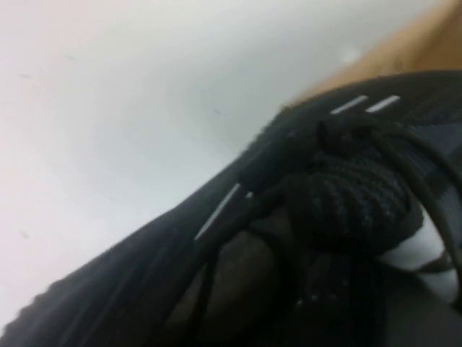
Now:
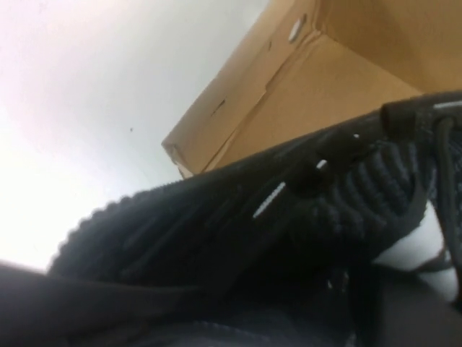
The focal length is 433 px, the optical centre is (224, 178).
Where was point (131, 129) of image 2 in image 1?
[214, 116]
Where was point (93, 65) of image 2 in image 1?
[192, 54]
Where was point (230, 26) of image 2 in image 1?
[319, 53]
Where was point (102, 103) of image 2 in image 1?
[193, 87]
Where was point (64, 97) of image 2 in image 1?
[160, 74]
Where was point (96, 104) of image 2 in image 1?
[187, 87]
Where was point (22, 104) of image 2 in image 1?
[120, 70]
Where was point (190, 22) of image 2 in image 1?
[285, 41]
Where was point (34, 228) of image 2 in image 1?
[106, 178]
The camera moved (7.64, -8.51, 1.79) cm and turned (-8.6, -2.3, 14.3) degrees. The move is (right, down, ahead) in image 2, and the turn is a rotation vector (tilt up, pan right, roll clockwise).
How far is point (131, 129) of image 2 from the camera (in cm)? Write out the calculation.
Match in image 1: (214, 116)
Lens distortion: small
Corrected for the turn = (214, 116) rotated by (8.6, 2.3, -14.3) degrees = (207, 51)
Disparity in y = 51 − 129 = -78 px
Pixels from centre = 51 − 178 = -127 px
Depth = (focal length × move down − pixels from centre × move ahead) / disparity = (433 × (-8.51) − (-127) × 1.79) / (-78) = (-3684.83 − (-227.33)) / (-78) = -3457.5 / (-78) = 44.3 cm
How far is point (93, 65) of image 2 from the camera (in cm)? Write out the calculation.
Match in image 1: (192, 54)
Lens distortion: small
Corrected for the turn = (192, 54) rotated by (8.6, 2.3, -14.3) degrees = (169, -8)
Disparity in x = 169 − 93 = 76 px
Pixels from centre = 169 − 224 = -55 px
Depth = (focal length × move right − pixels from centre × move ahead) / disparity = (433 × 7.64 − (-55) × 1.79) / 76 = (3308.12 − (-98.45)) / 76 = 3406.57 / 76 = 44.8 cm
